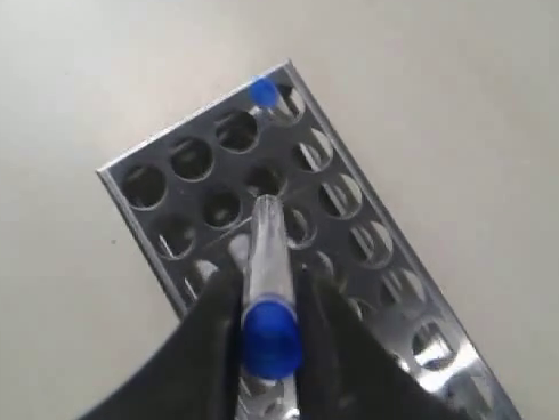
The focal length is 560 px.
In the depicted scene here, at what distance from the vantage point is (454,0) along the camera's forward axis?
1.228 feet

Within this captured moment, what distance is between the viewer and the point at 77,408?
0.33 m

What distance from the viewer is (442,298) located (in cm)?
26.6

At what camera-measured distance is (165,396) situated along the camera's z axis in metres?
0.07

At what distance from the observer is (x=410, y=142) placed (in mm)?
361

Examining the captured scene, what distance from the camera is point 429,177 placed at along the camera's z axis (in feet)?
1.18

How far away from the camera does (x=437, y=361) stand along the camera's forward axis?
0.864 feet

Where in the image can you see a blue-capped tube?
(266, 252)

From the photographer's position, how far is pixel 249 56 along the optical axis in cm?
36.2

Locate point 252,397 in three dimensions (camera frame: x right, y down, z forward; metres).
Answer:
(-0.012, 0.082, 0.258)

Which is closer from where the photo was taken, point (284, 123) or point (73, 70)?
point (284, 123)

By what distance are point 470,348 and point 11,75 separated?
1.011 ft

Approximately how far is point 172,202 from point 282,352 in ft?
0.56

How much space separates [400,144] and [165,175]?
0.544 feet

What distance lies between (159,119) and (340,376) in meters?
0.30

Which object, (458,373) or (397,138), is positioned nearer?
(458,373)

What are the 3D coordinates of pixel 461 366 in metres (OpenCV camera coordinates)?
(0.082, 0.070, 0.263)

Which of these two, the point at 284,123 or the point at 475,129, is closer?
the point at 284,123
